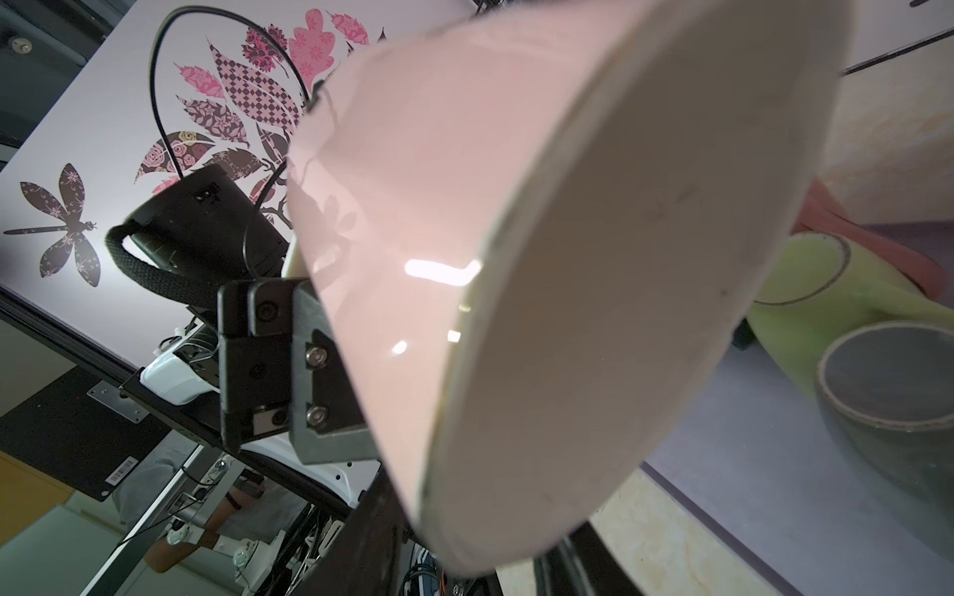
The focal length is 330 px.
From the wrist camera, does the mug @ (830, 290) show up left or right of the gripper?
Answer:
The answer is right.
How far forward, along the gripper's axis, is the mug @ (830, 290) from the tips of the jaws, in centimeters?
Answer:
Close to 11.1cm.
